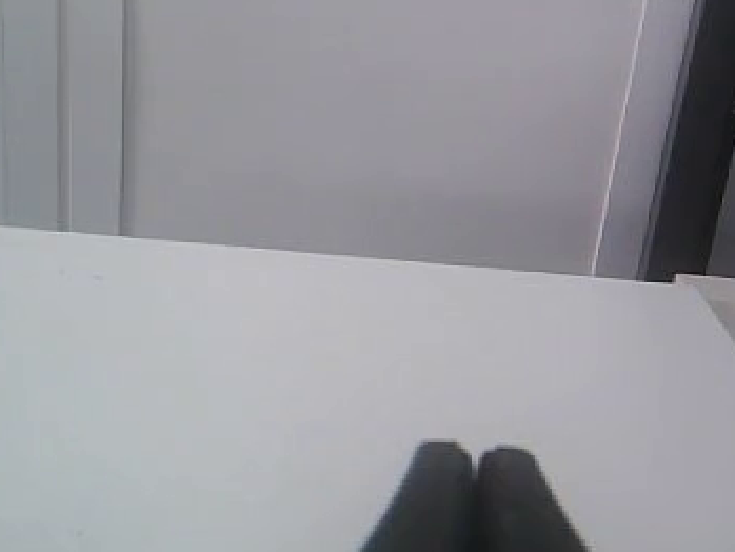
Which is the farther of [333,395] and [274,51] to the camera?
[274,51]

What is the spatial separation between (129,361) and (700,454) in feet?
1.065

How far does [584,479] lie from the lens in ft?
1.742

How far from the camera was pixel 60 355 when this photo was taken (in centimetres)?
61.4

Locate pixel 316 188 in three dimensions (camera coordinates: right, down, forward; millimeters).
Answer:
(-44, -78, 928)

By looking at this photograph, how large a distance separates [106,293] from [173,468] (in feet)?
0.677

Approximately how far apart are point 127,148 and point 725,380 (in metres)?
0.547

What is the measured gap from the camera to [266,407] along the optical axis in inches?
22.69

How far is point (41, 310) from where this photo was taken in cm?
66.6

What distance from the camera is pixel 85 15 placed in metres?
0.879

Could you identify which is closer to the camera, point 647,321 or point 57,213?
point 647,321

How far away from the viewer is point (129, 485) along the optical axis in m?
0.506

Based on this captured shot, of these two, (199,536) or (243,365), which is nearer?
(199,536)

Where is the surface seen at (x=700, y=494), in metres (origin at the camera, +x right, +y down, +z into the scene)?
(0.170, 0.112, 0.524)

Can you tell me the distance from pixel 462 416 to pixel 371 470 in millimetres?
76

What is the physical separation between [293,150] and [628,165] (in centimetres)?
29.4

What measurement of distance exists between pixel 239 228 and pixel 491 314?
323mm

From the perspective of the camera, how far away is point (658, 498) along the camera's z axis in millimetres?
518

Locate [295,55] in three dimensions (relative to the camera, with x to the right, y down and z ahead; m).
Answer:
(-0.060, -0.186, 0.883)

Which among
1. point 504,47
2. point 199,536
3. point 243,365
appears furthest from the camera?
point 504,47

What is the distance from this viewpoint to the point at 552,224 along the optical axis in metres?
0.926

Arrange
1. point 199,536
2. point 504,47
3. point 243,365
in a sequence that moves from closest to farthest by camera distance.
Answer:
point 199,536 → point 243,365 → point 504,47

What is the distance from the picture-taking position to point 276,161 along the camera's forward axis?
921mm
